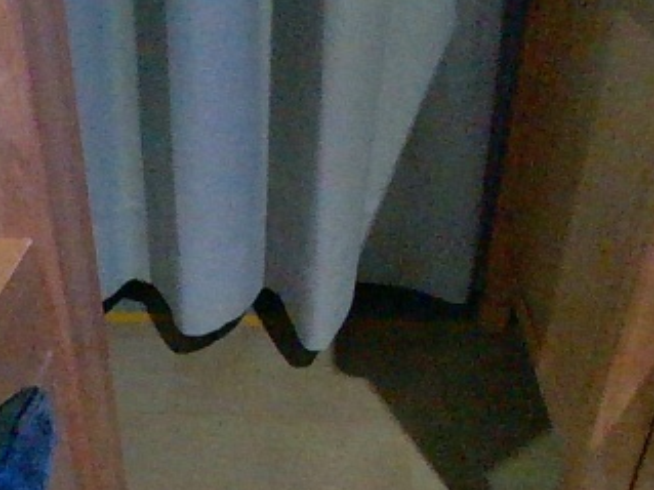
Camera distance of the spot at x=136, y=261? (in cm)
89.5
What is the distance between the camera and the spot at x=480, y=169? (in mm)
872
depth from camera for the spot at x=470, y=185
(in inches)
34.7
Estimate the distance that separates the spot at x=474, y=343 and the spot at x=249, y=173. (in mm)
345
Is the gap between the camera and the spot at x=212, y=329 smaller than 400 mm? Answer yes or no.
No.
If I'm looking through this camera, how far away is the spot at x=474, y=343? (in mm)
958
